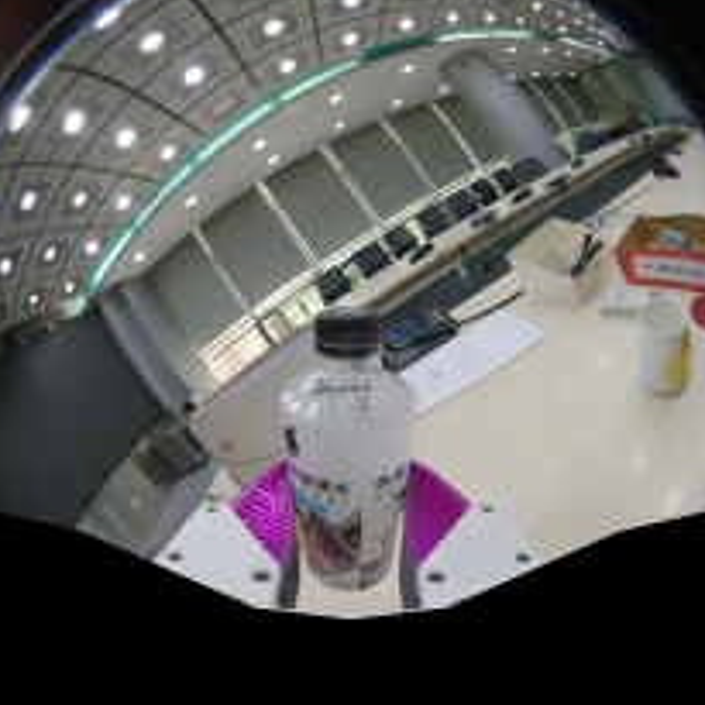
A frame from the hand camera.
Q: Determine the distance from the point at (173, 452) to the point at (163, 493). In m, please.
A: 0.66
Q: Is a pale table in the frame? Reply YES or NO.
A: YES
